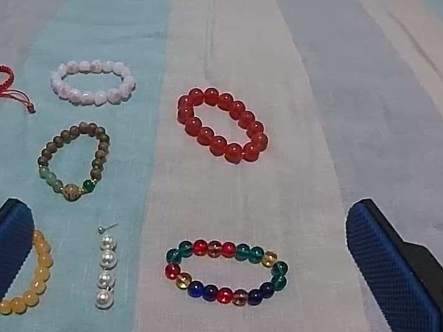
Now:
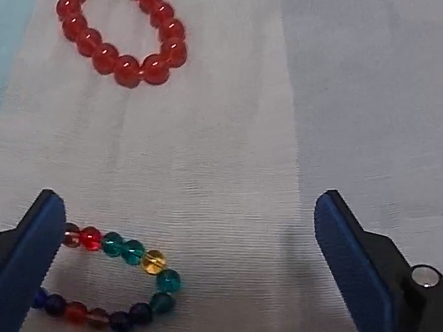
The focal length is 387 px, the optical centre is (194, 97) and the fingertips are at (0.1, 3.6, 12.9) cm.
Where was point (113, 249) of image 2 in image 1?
[244, 254]
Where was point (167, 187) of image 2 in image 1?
[270, 218]
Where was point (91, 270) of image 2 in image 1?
[231, 267]
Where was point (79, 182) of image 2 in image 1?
[217, 218]
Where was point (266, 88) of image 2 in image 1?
[318, 160]
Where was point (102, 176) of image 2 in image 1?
[230, 213]
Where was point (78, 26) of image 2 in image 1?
[197, 126]
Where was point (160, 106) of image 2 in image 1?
[257, 172]
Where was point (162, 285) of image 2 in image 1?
[278, 271]
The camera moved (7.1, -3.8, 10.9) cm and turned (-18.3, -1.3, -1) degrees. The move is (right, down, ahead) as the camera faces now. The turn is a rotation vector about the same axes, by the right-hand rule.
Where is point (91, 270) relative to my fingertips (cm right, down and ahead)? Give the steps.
Same point in image 1: (231, 267)
Lens distortion: too large to triangulate
Depth by eye ≈ 14.3 cm
Right of the camera ≈ -4.2 cm
Down from the camera ≈ 7.1 cm
Offset = (right, down, depth) − fingertips = (-4.2, 7.1, 14.3) − (0.1, 3.6, 12.9) = (-4.3, 3.5, 1.4) cm
Between the fingers? no
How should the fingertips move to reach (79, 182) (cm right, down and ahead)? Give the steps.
Same point in image 1: (217, 218)
Lens distortion: small
Without the rotation = (217, 218) rotated by (18.3, 1.3, 1) degrees = (224, 91)
Disparity in x = 224 − 79 = 145 px
Pixels from centre = 224 − 194 = 30 px
Depth = (focal length × move right − pixels from centre × move ahead) ÷ disparity = (387 × 7.1 − 30 × 10.9) ÷ 145 = (2747.7 − 327) ÷ 145 = 2420.7 ÷ 145 = 16.7 cm
Right of the camera ≈ -5.2 cm
Down from the camera ≈ 3.9 cm
Offset = (right, down, depth) − fingertips = (-5.2, 3.9, 16.7) − (0.1, 3.6, 12.9) = (-5.3, 0.3, 3.8) cm
Between the fingers? no
